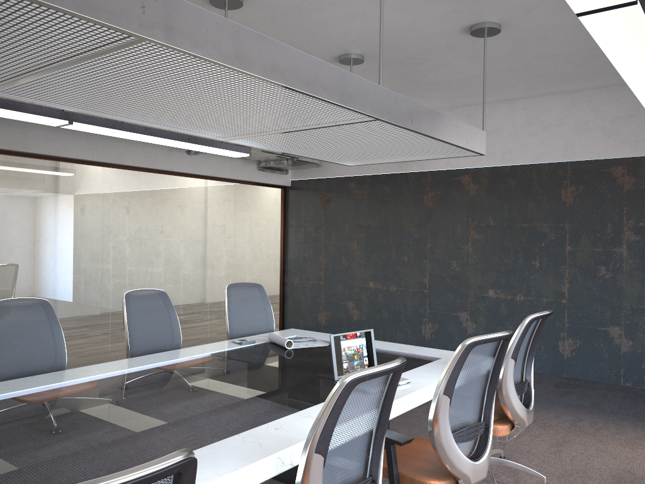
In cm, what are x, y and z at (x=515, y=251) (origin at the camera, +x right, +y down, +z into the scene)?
(240, 11, 695)

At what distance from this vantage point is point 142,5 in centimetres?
199

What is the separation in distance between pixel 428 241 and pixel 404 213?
1.77 feet

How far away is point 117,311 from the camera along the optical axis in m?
6.81

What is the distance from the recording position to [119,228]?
22.3ft

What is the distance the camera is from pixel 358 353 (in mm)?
3343

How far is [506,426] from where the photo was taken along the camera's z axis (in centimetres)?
344

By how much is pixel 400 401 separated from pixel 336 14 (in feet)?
9.94

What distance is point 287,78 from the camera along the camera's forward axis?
2.62 m

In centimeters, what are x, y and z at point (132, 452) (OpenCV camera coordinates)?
(-73, 81, 216)

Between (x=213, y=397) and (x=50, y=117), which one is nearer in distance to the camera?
(x=213, y=397)

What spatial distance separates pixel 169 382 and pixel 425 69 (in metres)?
4.14

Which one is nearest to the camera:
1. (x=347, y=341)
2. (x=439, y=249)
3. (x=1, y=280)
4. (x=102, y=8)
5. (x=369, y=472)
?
(x=102, y=8)

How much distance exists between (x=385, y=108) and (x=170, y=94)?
1.25 metres

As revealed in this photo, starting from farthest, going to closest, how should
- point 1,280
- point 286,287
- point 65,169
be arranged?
point 286,287
point 65,169
point 1,280

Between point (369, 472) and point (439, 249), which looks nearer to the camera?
point (369, 472)

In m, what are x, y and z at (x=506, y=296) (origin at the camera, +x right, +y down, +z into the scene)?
(2.31, 0.68, 7.01)

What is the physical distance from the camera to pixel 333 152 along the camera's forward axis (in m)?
4.74

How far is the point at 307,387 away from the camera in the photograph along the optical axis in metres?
3.14

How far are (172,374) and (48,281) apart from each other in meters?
3.48

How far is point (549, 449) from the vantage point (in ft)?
14.0

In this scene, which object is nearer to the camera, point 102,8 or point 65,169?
point 102,8

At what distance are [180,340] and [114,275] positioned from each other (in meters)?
2.73
